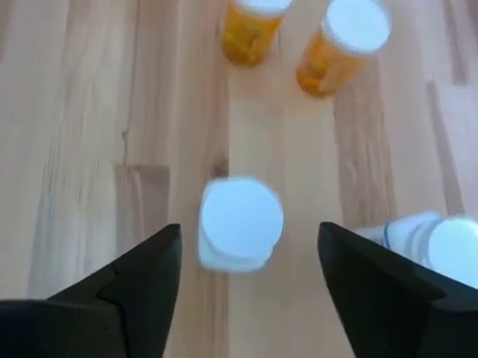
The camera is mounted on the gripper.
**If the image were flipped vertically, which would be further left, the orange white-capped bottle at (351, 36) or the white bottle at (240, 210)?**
the white bottle

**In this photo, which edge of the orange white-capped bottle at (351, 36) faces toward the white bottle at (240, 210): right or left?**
left

